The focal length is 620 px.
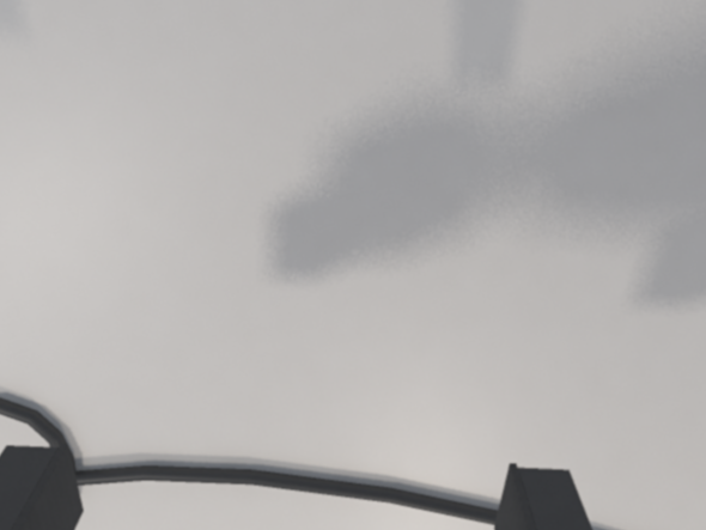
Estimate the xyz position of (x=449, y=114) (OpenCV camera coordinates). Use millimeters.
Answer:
(28, -44, 179)

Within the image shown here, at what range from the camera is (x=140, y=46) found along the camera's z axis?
174mm

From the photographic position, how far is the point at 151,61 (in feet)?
0.576

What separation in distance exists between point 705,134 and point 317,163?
0.369 ft

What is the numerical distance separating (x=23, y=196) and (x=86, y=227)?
2.1 centimetres

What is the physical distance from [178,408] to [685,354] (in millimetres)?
182

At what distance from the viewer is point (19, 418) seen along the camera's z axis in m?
0.229

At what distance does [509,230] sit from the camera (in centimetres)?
19.4

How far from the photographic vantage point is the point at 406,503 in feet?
0.788

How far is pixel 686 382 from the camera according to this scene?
217mm

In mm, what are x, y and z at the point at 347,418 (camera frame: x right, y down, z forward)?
(-2, 57, 230)

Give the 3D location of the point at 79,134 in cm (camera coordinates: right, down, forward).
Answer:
(-8.3, -3.9, 18.6)

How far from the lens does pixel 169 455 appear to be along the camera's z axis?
0.794ft

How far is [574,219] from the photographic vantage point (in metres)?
0.192

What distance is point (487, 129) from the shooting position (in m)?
0.181

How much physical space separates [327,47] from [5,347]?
15.8cm
